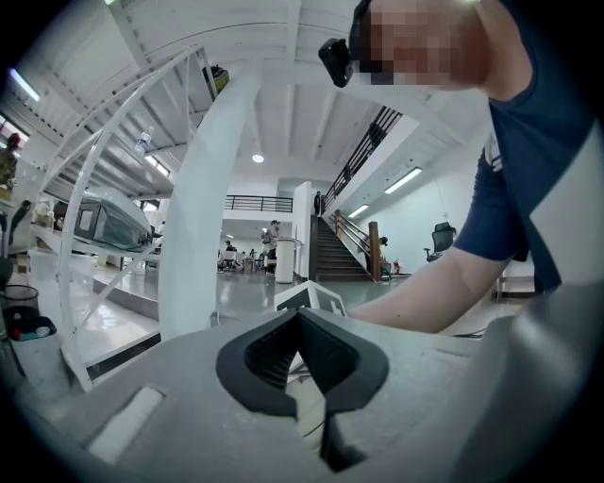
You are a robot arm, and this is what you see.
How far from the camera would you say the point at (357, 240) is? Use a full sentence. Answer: The distance from the camera to the point at (357, 240) is 156.0 inches.
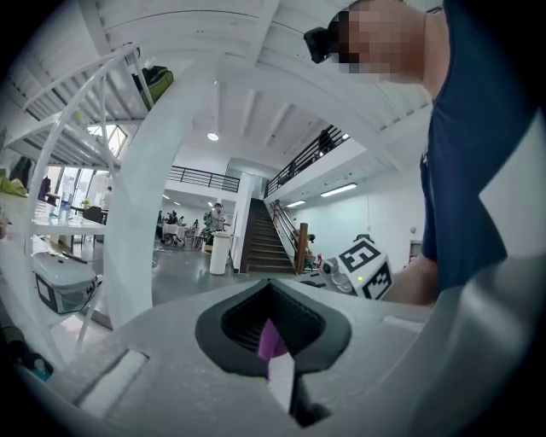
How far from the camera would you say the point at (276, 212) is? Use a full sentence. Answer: The distance from the camera to the point at (276, 212) is 199.9 inches.
